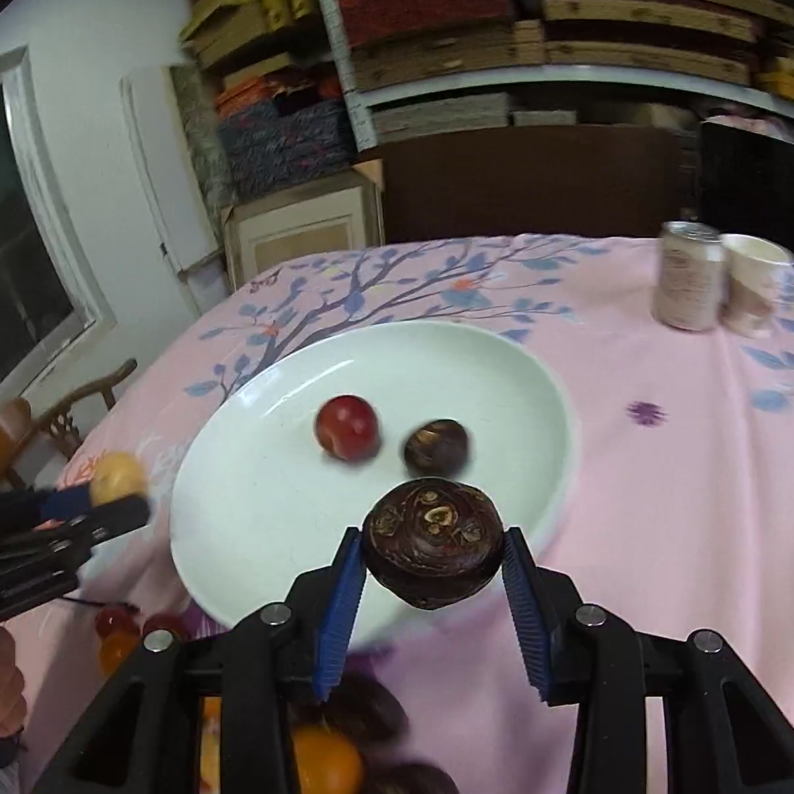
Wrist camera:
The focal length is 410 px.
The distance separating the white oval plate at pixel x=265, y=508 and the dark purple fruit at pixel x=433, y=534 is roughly 7 inches.
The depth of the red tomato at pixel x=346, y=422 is 9 inches.
